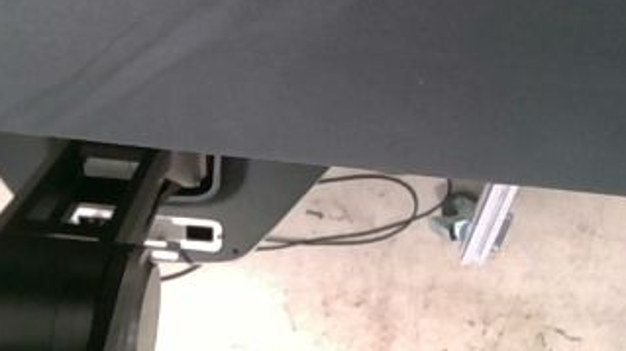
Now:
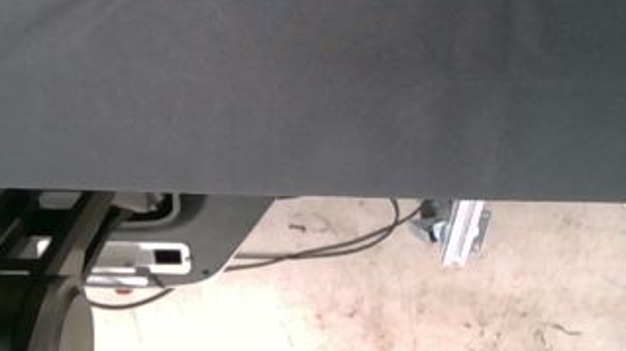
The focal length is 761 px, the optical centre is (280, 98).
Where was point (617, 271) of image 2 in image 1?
[624, 281]
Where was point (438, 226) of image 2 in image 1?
[459, 224]
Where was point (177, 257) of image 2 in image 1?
[209, 235]
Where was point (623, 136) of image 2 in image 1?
out of view
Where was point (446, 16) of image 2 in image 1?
out of view
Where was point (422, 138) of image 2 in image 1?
out of view
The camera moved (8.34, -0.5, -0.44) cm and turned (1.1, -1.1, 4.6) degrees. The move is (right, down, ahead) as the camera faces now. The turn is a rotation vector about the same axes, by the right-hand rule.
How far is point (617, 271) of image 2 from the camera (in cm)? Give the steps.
Match in image 1: (624, 281)
Lens distortion: small
Corrected for the turn = (624, 281) rotated by (-1.1, 1.1, -4.6) degrees = (658, 269)
Shift in x = 658 - 617 = 41 px
Pixels from centre = 658 - 280 = 378 px
Depth = (focal length * move right - pixels from centre * move ahead) / shift = (761 * 8.34 - 378 * (-0.44)) / 41 = (6346.74 - (-166.32)) / 41 = 6513.06 / 41 = 158.9 cm
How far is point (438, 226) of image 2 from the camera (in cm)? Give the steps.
Match in image 1: (459, 224)
Lens distortion: small
Corrected for the turn = (459, 224) rotated by (-1.1, 1.1, -4.6) degrees = (485, 224)
Shift in x = 485 - 438 = 47 px
Pixels from centre = 485 - 280 = 205 px
Depth = (focal length * move right - pixels from centre * move ahead) / shift = (761 * 8.34 - 205 * (-0.44)) / 47 = (6346.74 - (-90.2)) / 47 = 6436.94 / 47 = 137.0 cm
